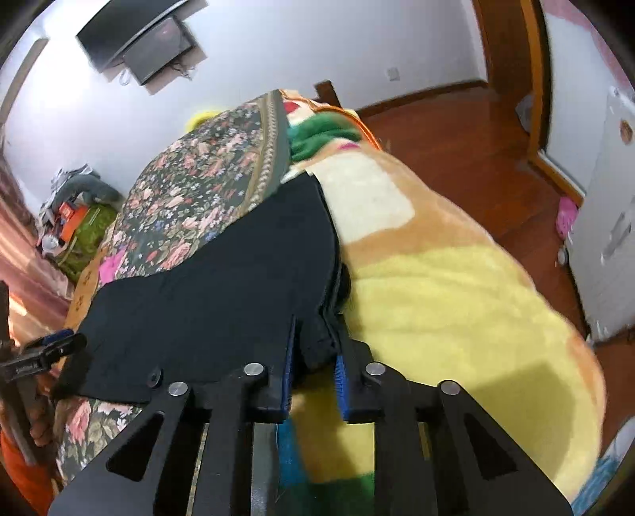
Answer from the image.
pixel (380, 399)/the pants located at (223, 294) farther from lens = pants located at (223, 294)
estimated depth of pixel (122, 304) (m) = 0.259
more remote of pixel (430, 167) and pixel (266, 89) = pixel (266, 89)
